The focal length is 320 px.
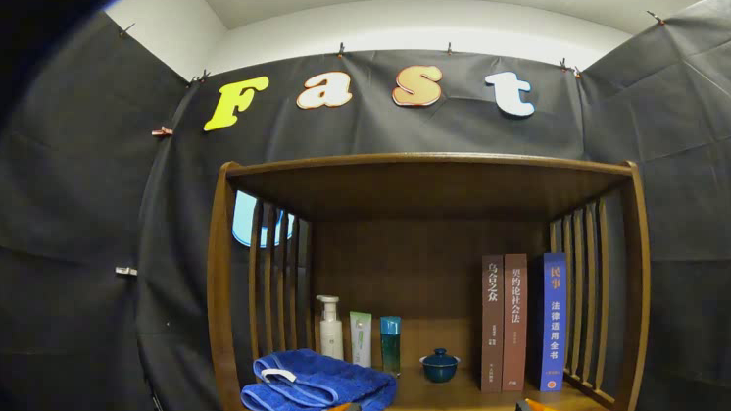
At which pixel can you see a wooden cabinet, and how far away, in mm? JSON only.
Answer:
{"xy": [435, 301], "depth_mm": 633}

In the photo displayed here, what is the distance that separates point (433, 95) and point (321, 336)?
1.19 m

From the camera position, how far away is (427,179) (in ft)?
1.44

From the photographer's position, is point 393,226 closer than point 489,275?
No

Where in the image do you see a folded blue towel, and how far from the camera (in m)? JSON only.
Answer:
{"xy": [313, 384], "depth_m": 0.362}

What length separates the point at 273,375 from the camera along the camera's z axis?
0.38 meters

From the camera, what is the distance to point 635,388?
216 mm

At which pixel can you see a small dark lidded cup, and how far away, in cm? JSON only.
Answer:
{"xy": [441, 365], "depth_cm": 48.4}

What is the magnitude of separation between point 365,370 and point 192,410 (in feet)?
3.84

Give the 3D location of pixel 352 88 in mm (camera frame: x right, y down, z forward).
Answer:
(-88, -608, 1373)

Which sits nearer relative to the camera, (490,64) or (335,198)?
(335,198)

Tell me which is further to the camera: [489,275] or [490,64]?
[490,64]

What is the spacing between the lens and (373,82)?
1377 millimetres

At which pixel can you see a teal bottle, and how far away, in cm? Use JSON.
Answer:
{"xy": [391, 343], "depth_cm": 53.8}

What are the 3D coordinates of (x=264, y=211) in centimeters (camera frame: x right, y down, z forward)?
(-18.4, 0.5, 56.5)

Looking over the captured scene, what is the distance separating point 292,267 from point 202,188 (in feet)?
2.81

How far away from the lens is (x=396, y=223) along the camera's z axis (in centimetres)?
70.7

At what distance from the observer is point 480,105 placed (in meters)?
1.27

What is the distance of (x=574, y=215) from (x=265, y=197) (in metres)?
0.54

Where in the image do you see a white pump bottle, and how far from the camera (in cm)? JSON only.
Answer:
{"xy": [330, 329], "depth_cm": 56.4}

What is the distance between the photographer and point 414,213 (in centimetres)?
64.2

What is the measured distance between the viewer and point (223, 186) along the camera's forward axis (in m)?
0.43
